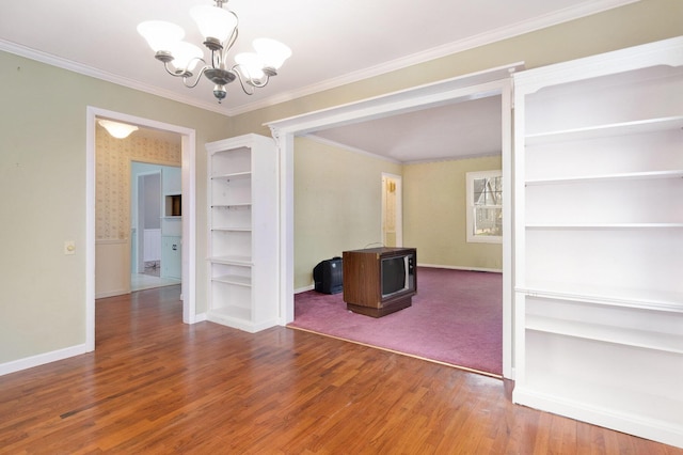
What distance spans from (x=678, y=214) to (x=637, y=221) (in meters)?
0.19

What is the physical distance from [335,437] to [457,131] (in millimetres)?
5034

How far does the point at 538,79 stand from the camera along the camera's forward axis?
2152mm

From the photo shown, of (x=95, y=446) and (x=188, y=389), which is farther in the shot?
(x=188, y=389)

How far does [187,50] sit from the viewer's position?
193 centimetres

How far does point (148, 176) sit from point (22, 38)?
661cm

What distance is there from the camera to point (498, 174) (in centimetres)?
750

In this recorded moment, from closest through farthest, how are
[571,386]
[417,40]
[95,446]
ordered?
[95,446] → [571,386] → [417,40]

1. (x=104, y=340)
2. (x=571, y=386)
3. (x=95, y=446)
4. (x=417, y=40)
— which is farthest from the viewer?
(x=104, y=340)

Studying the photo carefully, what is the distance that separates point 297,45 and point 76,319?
10.4 ft

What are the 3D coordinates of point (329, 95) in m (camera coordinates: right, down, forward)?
(-0.13, -1.38, 3.60)

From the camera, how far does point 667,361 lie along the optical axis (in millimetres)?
2111

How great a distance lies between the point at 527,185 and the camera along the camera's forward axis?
2.44 m

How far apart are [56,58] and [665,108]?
4623 millimetres

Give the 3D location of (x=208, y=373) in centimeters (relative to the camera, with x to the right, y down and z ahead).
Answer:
(-106, 117, 275)

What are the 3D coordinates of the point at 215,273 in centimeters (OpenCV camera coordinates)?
(-160, 59, 435)

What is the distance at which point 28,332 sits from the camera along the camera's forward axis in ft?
9.56

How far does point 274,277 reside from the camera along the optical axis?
4.02m

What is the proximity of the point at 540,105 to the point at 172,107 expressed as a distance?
3.72 metres

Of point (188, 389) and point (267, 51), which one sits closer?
point (267, 51)

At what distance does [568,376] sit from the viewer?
94.2 inches

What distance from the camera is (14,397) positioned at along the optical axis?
2.40 meters
